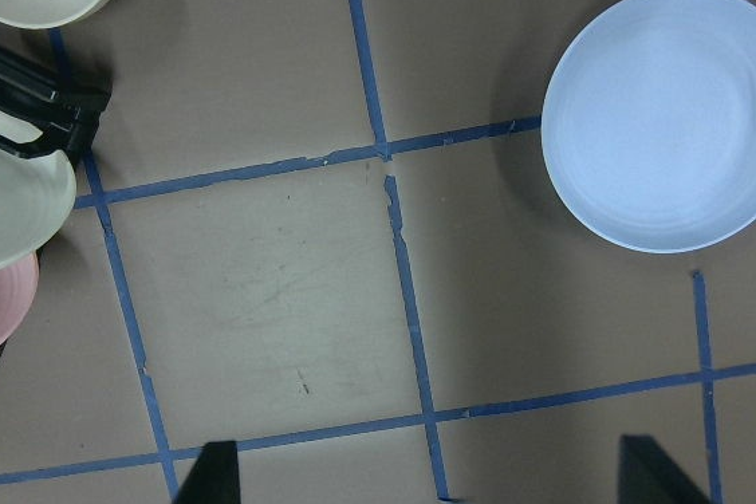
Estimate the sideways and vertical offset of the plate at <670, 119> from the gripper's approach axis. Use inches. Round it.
To line the gripper up with the plate at <670, 119> in its own frame, it should move 9 in to the right and 4 in up.
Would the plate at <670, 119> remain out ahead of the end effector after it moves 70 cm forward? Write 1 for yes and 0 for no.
0
